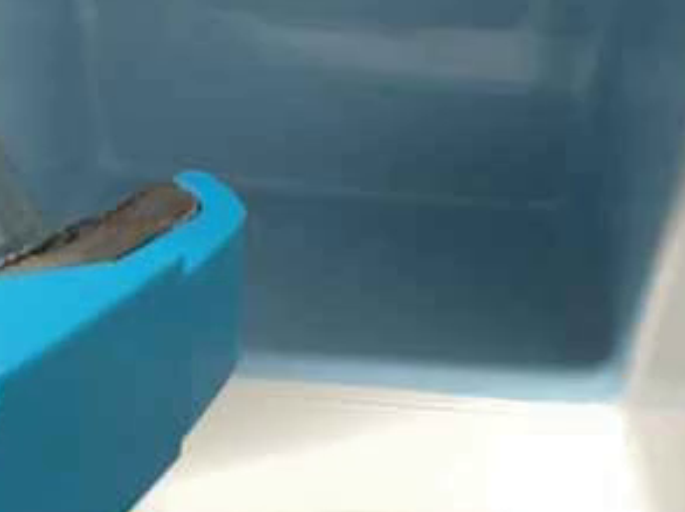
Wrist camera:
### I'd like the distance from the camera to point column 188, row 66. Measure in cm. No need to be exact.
40 centimetres

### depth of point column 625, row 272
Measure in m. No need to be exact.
0.33 metres

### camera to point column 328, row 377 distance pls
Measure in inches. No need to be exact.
13 inches

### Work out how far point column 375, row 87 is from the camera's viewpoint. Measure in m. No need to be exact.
0.40 metres

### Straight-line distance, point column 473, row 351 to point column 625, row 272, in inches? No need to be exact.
2 inches

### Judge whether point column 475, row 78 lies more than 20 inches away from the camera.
no

